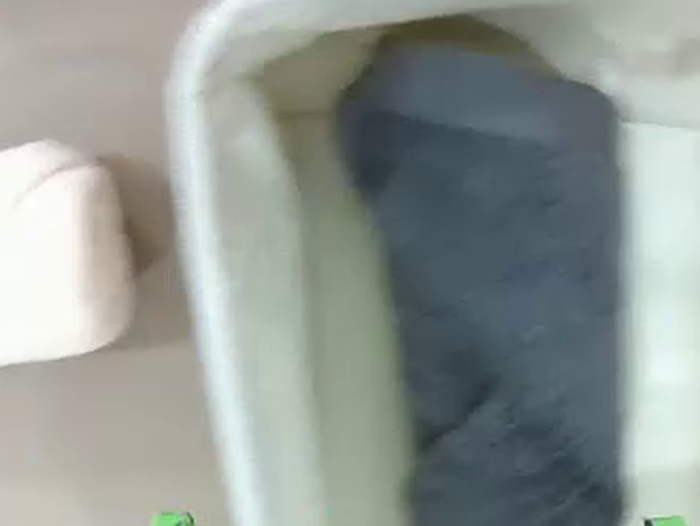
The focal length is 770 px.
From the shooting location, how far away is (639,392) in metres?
0.315

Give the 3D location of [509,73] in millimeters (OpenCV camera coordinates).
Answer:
(44, -55, 213)

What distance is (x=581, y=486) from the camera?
0.810 ft

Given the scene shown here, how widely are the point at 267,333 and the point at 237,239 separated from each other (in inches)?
1.46

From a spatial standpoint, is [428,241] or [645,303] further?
[645,303]

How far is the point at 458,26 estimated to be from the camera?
0.228 m

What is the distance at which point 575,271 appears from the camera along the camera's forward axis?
0.757ft

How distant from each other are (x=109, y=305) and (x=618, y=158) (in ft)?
0.576

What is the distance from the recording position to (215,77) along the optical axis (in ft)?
0.622

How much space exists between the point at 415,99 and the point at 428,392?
94mm

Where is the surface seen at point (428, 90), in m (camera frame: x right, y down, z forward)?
(0.022, -0.049, 0.215)

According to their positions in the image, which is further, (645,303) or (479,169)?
(645,303)

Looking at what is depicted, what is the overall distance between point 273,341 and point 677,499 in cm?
21.2

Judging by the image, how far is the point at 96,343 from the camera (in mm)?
251

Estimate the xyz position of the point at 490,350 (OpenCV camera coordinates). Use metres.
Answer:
(0.043, 0.027, 0.233)

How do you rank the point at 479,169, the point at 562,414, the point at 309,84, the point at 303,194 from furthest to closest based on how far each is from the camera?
1. the point at 303,194
2. the point at 309,84
3. the point at 562,414
4. the point at 479,169

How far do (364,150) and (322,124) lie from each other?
0.243 ft

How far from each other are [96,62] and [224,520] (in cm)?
19.5

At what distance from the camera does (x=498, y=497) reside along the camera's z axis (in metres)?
0.241

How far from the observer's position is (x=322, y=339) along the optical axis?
309 mm

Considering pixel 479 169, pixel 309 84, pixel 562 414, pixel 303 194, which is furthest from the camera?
pixel 303 194

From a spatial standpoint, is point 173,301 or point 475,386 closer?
point 475,386

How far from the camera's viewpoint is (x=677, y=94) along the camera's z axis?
0.280 m
